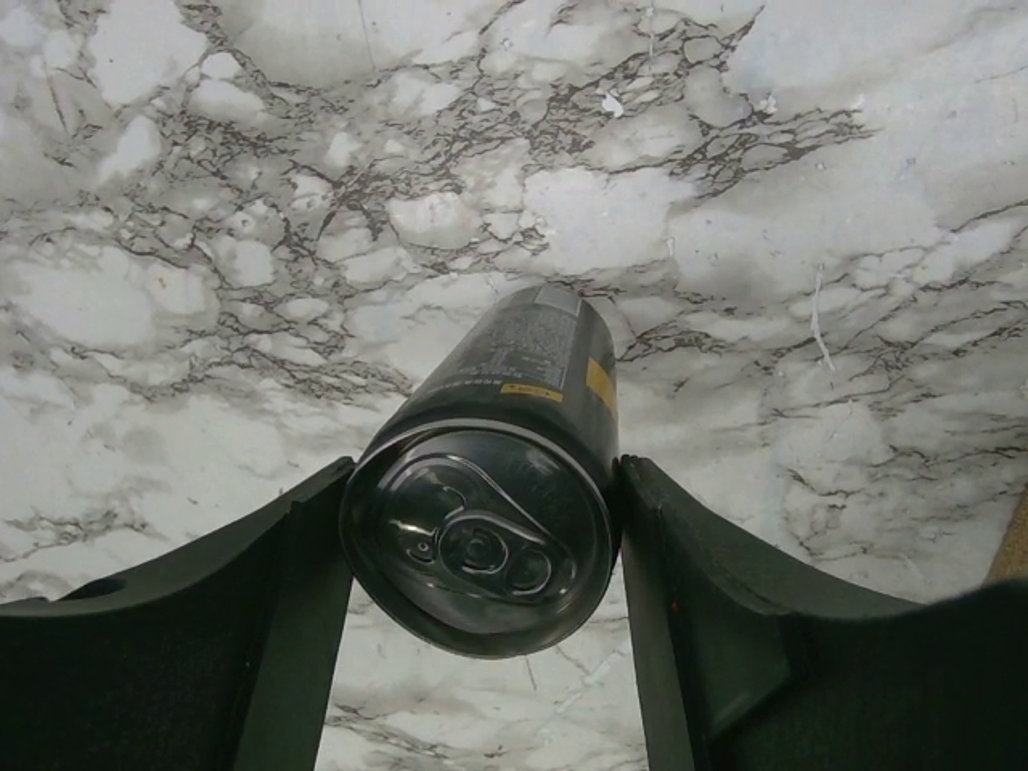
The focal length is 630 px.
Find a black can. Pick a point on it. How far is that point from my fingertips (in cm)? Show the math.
Where the fingertips would meet: pixel (489, 472), depth ≈ 14.9 cm
Black can: pixel (479, 530), depth ≈ 12.4 cm
Forward = object depth - fingertip depth = 12.4 - 14.9 = -2.5 cm
Right of the fingertips ≈ -0.1 cm
Down from the fingertips ≈ 0.9 cm
Distance = √(forward² + right² + down²) = √((-2.5)² + (-0.1)² + 0.9²) = 2.7 cm
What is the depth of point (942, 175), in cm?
21.9
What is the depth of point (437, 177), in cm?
25.6
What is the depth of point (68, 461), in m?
0.35
